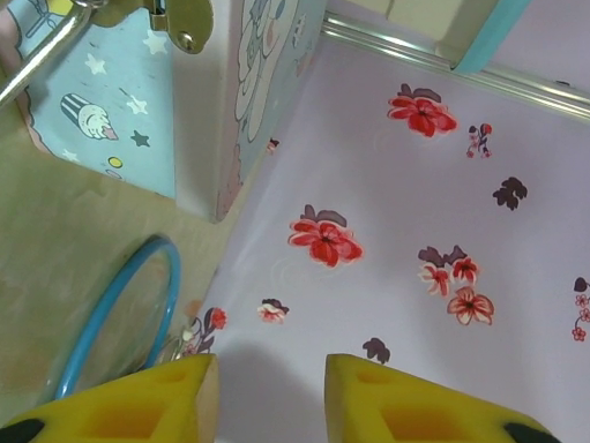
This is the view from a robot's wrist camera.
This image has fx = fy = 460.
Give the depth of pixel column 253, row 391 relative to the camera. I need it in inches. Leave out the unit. 26.2
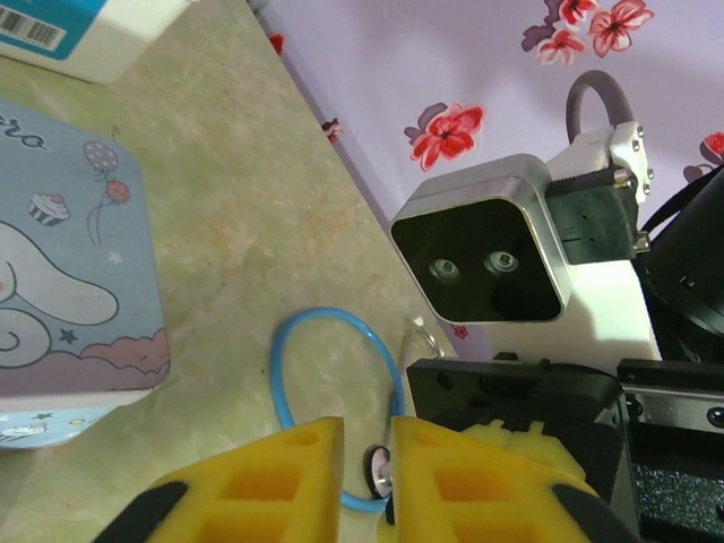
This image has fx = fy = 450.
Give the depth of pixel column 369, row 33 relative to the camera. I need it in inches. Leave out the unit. 26.2
